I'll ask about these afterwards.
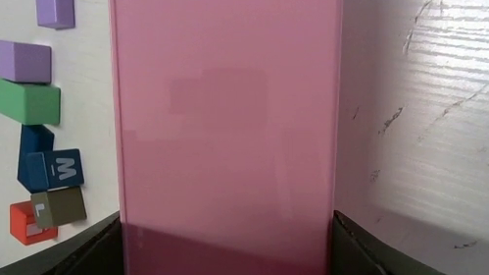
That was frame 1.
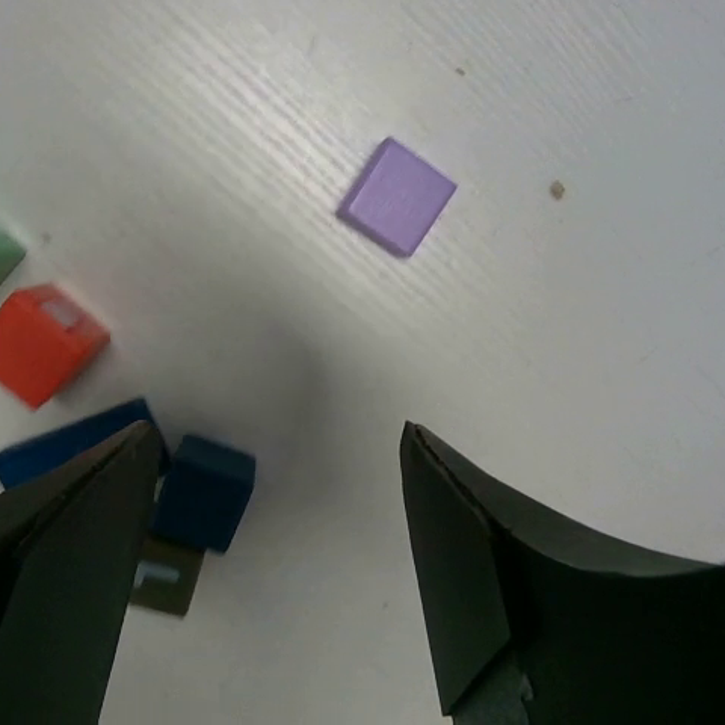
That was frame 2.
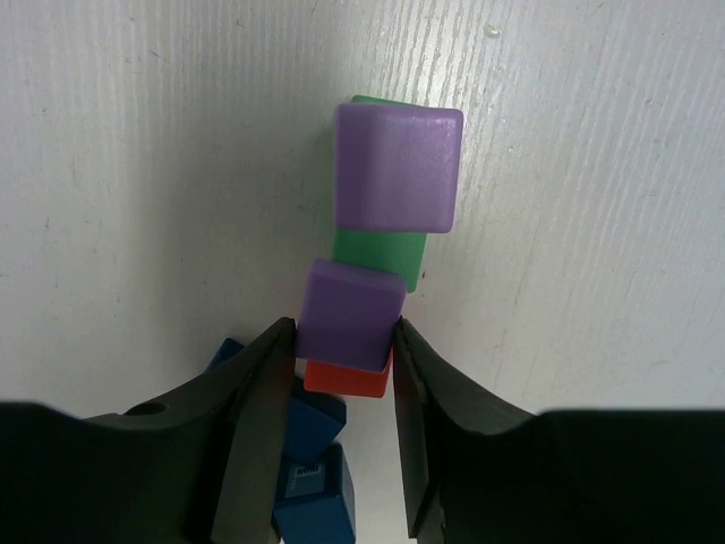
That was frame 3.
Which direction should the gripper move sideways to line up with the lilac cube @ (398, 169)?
Right.
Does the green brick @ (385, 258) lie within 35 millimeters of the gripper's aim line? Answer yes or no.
Yes.
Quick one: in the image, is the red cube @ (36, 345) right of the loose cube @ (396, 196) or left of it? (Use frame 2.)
Left.
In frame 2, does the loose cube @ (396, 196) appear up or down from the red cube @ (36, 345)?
Up.
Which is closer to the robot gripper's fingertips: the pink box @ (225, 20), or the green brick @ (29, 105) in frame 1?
The pink box.
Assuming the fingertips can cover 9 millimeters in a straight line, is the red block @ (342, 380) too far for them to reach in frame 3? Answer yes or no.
Yes.
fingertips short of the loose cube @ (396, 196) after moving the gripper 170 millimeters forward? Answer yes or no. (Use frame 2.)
No.
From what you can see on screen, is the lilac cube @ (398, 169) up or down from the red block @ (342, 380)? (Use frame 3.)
Up.
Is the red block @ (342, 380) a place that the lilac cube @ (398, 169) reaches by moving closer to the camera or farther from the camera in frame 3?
Farther.
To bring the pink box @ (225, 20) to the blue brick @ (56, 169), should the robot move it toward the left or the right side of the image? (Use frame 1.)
Left.
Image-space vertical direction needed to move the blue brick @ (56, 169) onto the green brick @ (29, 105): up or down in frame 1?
Up.
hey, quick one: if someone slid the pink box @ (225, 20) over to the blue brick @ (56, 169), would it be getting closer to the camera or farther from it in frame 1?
Farther.
